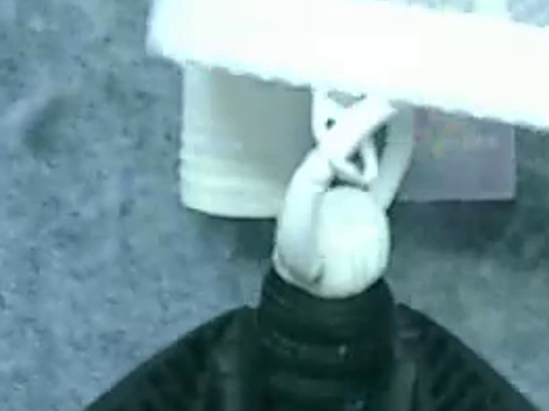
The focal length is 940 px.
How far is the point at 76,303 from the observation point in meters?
0.162

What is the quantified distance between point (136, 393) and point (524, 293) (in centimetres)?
6.3

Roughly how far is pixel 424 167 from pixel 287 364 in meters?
0.033

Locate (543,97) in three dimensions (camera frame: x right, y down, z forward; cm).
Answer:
(3.6, -1.4, 12.2)

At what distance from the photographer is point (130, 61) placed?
150mm

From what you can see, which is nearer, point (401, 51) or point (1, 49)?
point (401, 51)

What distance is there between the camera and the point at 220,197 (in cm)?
13.4

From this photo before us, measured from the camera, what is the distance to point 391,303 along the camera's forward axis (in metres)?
0.120

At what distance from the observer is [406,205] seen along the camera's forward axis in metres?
0.144

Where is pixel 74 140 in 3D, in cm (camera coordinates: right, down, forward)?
(-3.2, -1.1, 15.5)

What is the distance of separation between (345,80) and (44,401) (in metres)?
0.082

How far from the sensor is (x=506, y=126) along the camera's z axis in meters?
0.123

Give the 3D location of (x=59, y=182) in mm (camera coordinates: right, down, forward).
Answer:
(-35, -4, 158)

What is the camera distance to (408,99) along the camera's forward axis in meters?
0.123

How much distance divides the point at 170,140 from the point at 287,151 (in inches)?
1.09

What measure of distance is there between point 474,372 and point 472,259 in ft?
0.107

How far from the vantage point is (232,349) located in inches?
4.69

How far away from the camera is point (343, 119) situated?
0.406 feet

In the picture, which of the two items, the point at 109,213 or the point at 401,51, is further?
the point at 109,213

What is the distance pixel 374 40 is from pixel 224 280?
0.050 metres
